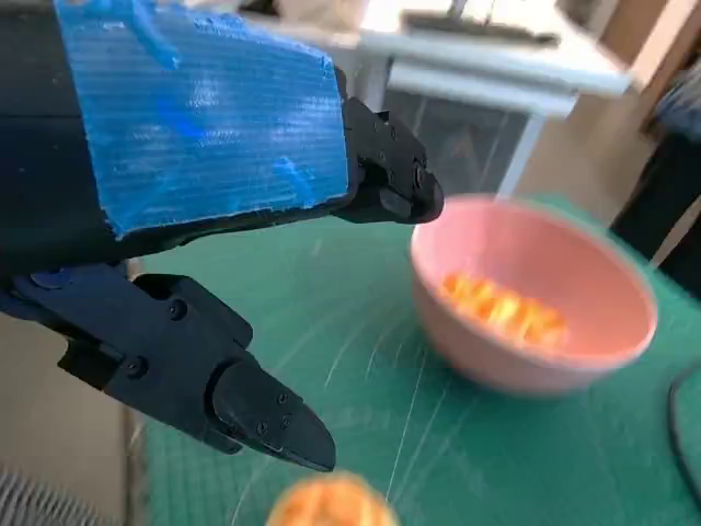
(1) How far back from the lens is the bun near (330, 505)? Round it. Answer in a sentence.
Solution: From where the picture was taken, the bun near (330, 505) is about 0.23 metres away.
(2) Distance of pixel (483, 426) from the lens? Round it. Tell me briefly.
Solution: The depth of pixel (483, 426) is 0.34 metres.
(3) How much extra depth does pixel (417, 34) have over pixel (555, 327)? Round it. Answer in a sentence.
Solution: Along the optical axis, pixel (417, 34) is offset behind pixel (555, 327) by 0.64 metres.
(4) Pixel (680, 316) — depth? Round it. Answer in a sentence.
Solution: The distance between the camera and pixel (680, 316) comes out to 0.47 metres.
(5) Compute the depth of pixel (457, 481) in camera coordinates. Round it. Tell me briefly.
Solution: The z-distance from the camera to pixel (457, 481) is 0.30 metres.
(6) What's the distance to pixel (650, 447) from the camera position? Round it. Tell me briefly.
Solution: In camera coordinates, pixel (650, 447) has a depth of 0.34 metres.
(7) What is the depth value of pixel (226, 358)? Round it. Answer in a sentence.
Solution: The estimated depth of pixel (226, 358) from the camera is 0.09 metres.
